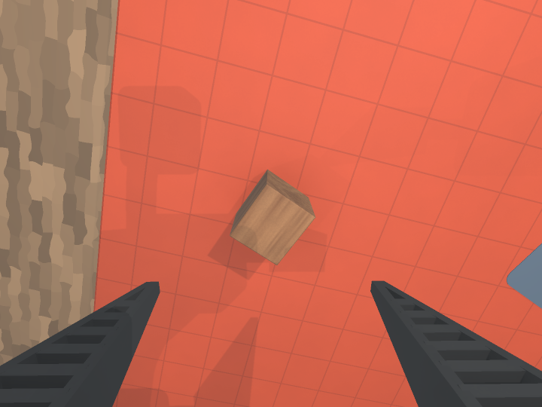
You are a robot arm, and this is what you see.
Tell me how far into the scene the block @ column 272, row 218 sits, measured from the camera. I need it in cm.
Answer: About 18.3cm.
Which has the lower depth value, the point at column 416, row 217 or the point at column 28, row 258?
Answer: The point at column 416, row 217.
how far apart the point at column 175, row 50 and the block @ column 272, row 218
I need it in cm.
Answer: About 11.7cm.
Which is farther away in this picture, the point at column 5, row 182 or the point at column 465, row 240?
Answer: The point at column 5, row 182.
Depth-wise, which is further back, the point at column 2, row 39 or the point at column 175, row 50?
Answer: The point at column 2, row 39.
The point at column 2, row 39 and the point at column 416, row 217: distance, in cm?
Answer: About 123.0cm.
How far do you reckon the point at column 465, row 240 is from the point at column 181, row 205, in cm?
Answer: About 20.9cm.
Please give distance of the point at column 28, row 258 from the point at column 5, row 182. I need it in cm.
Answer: About 29.0cm.
